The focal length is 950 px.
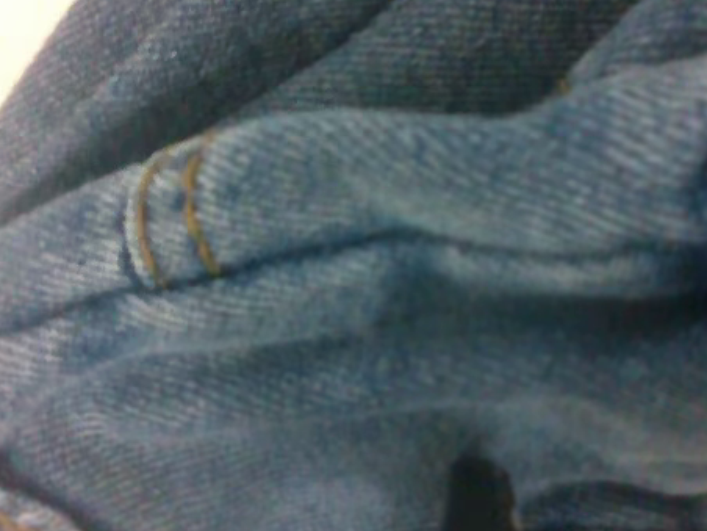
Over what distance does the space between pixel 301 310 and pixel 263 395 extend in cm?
1.2

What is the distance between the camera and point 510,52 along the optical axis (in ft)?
0.38

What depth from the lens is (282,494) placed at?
0.429 ft

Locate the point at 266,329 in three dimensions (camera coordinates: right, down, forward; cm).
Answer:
(-1.0, 0.8, 11.5)

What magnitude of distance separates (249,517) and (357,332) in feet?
0.12

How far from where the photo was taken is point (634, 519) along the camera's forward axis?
0.387 ft

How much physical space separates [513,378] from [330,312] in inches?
0.89

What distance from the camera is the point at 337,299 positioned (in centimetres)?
11.2

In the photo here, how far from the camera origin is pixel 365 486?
127 millimetres

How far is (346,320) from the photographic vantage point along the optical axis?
113 millimetres

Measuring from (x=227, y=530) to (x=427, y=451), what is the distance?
0.106 ft

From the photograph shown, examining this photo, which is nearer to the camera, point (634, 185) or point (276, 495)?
point (634, 185)

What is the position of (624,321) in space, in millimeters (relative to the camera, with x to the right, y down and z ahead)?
(31, 6, 107)

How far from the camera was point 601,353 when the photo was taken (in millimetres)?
107

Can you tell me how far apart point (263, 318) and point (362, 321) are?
0.46 inches

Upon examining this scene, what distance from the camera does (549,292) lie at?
0.11m

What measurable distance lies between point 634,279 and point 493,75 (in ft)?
0.10

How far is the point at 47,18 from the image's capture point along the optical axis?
166 millimetres

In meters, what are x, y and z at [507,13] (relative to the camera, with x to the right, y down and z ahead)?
(0.018, -0.030, 0.113)
